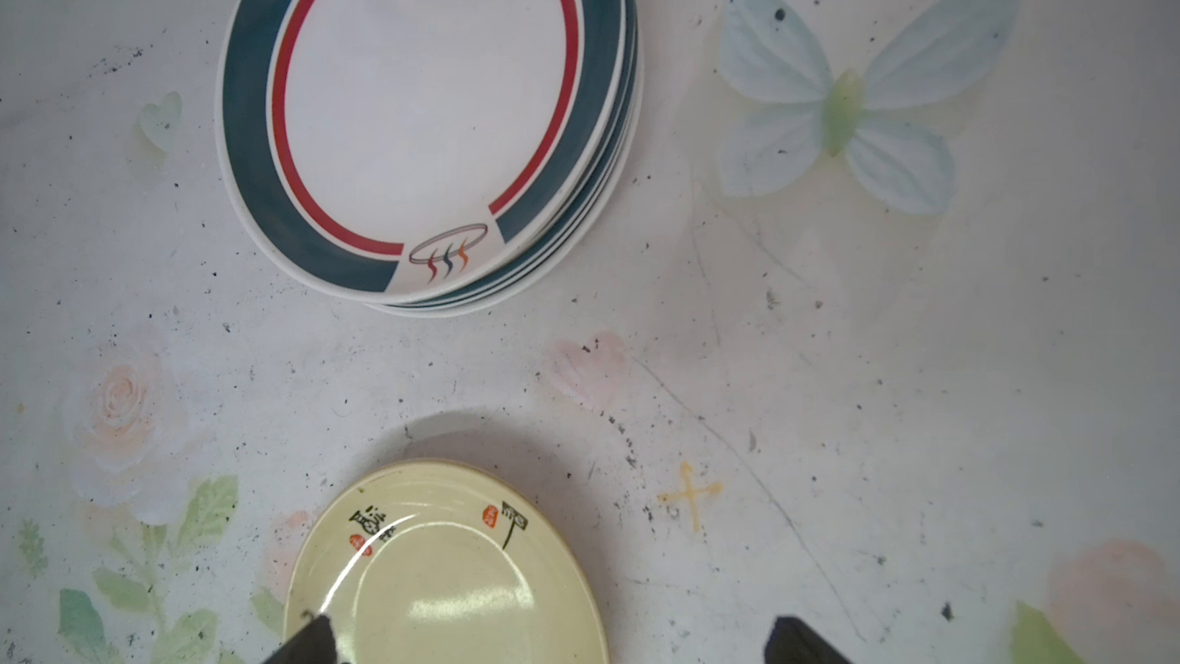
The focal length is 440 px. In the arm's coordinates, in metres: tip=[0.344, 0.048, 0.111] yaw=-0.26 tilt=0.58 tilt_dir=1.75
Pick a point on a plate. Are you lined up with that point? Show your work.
Plate: pixel (443, 577)
Spot straight below the gripper: (610, 526)
Error right in the image ≈ -0.074 m
Error up in the image ≈ -0.024 m
Image right, in the arm's axes = (cos(yaw), sin(yaw)) = (cos(-0.26), sin(-0.26)) = (0.966, -0.257)
Image up, in the arm's axes = (-sin(yaw), cos(yaw)) = (0.257, 0.966)
Move = error right × image right + error up × image up = -0.074 × (0.966, -0.257) + (-0.024) × (0.257, 0.966) = (-0.078, -0.004) m
Target = tip + move = (0.344, 0.048) + (-0.078, -0.004) = (0.266, 0.044) m
Length of the move = √((-0.078)² + (-0.004)²) = 0.078 m
Lined up (within 0.02 m)? 0.078 ≥ 0.02, so no
